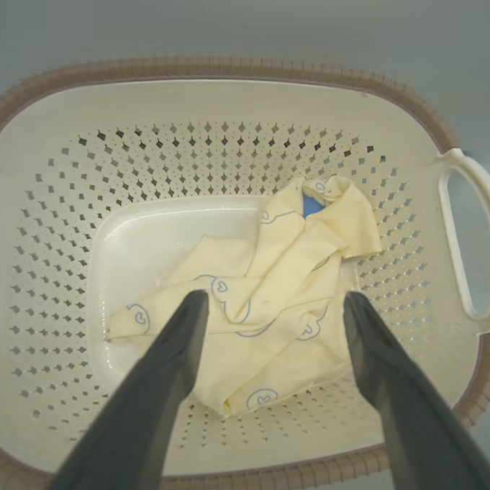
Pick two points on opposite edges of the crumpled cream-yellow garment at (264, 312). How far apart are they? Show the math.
True size ≈ 14.7 cm
Edge pixels: (215, 236), (312, 386)
Size in the image = √((312 − 215)² + (386 − 236)²) = 179 px
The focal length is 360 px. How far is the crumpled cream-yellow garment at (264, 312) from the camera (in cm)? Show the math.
Depth = focal length × true size ÷ size in the image = 360 × 14.7 ÷ 179 = 29.6 cm
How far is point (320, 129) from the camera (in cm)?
26.7
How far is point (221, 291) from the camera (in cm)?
27.5
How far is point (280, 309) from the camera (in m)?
0.278
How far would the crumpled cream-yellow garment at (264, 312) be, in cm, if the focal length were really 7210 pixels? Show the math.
Depth = focal length × true size ÷ size in the image = 7210 × 14.7 ÷ 179 = 592.1 cm
